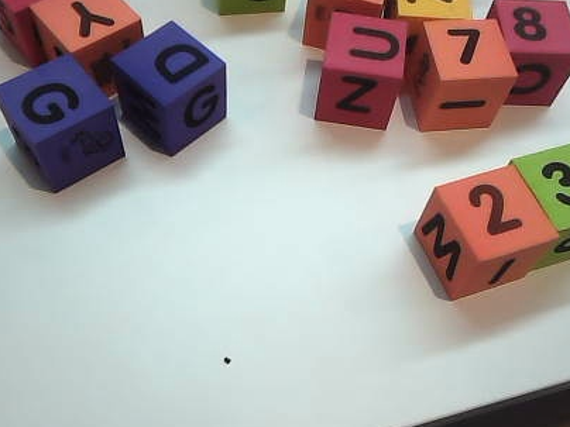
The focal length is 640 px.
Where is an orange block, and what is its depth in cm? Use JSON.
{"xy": [486, 231], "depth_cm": 34.1}
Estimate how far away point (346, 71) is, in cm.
39.5
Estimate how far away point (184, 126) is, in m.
0.403
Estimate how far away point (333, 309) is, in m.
0.369
